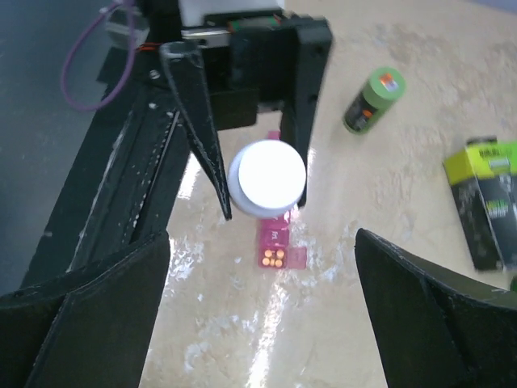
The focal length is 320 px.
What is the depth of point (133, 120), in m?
0.47
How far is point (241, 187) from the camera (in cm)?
17.6
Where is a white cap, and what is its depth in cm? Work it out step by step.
Position in the image: (266, 173)
Edge pixels: (266, 140), (266, 217)
Apparent size = 217 - 140 = 77 px
Physical size ≈ 4.6 cm
Depth = focal length * physical size / apparent size = 320 * 4.6 / 77 = 19.1 cm
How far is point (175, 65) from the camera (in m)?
0.17
